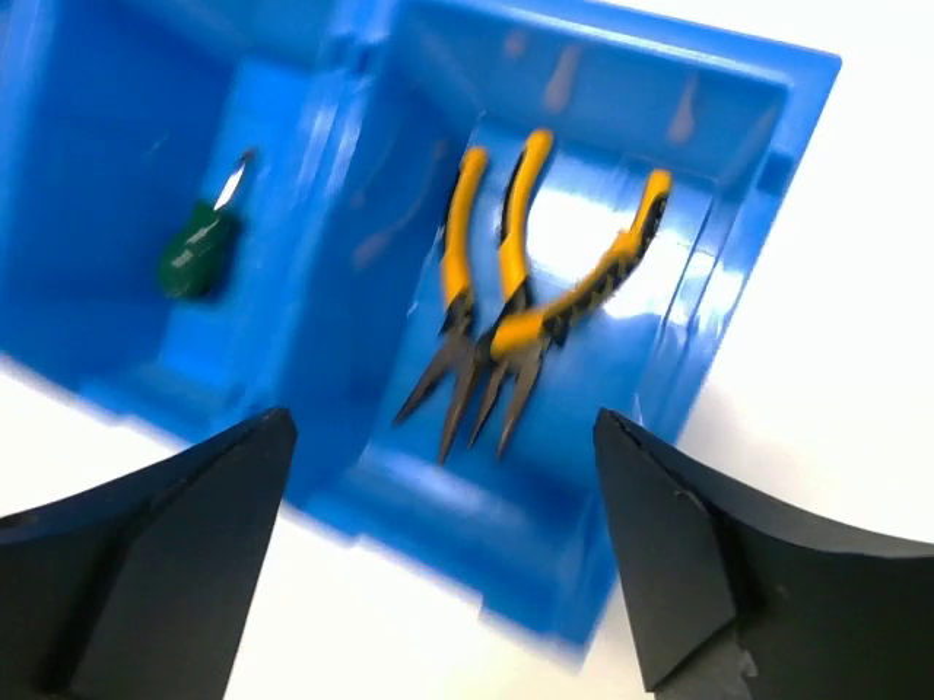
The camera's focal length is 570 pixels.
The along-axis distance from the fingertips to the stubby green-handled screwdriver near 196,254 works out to 6.4 in.
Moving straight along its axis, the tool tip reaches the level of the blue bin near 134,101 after 7.8 in.
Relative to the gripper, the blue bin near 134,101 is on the left.
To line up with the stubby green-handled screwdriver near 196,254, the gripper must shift left.
